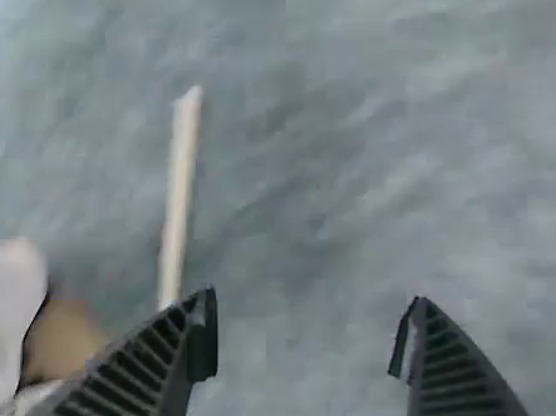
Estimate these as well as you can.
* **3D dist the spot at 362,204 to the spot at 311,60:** 70 mm
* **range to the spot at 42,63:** 269 mm
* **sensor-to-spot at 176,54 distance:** 261 mm
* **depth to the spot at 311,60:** 252 mm
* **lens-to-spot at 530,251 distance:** 219 mm
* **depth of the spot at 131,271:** 236 mm
